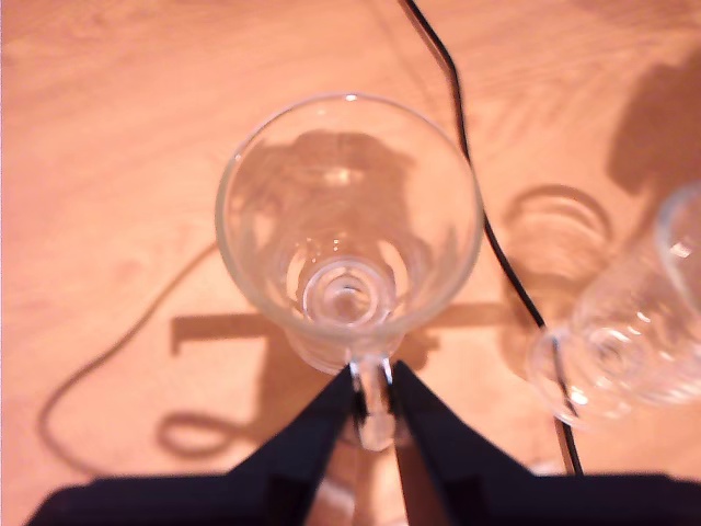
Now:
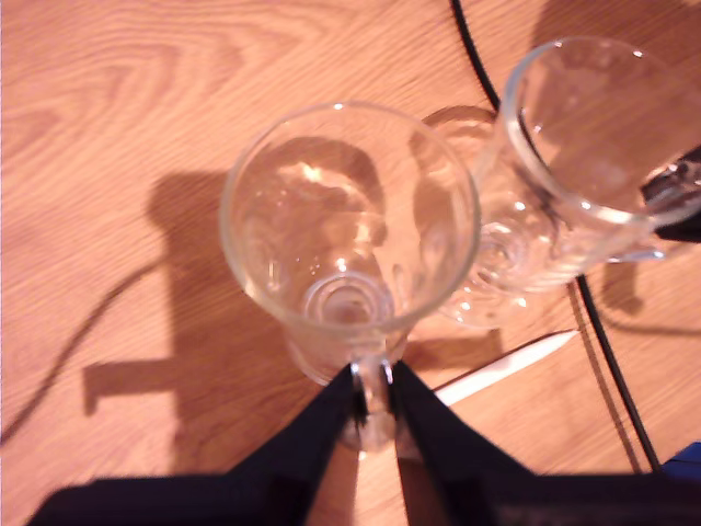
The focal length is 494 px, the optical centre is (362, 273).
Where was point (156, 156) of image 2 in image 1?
[212, 299]
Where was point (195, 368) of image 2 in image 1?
hidden
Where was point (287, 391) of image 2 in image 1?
hidden
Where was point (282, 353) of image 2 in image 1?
hidden
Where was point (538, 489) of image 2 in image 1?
on the gripper
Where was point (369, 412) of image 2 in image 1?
moved
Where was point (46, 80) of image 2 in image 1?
[131, 235]
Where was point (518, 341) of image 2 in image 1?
hidden
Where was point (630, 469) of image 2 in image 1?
out of view
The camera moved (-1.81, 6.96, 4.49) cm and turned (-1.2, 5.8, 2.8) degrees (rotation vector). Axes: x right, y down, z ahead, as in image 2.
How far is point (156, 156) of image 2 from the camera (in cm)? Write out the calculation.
In image 1: (212, 299)
Lens distortion: small
Corrected for the turn = (212, 299) rotated by (1.2, -5.8, -2.8) degrees = (157, 298)
Disparity in y = 298 - 156 = 142 px
Pixels from centre = 298 - 273 = 25 px
Depth = (focal length * move down - pixels from centre * move ahead) / disparity = (494 * 6.96 - 25 * 4.49) / 142 = (3438.24 - 112.25) / 142 = 3325.99 / 142 = 23.4 cm
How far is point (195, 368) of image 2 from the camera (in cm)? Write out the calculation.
In image 1: hidden, so can't triangulate
Estimated depth ≈ 22.1 cm
